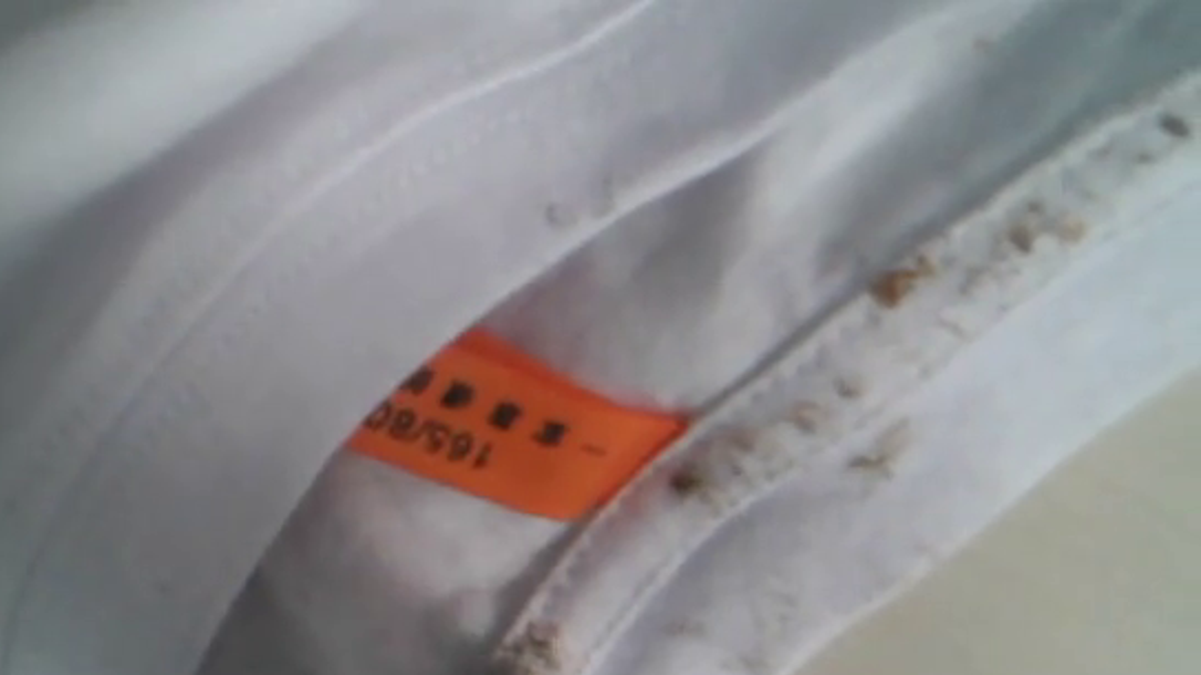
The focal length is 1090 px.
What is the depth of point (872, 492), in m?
0.104
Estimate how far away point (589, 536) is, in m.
0.109
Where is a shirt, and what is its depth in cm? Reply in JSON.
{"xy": [803, 518], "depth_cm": 10.6}
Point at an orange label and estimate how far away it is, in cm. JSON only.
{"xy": [516, 432], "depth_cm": 10.6}
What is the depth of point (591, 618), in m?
0.110
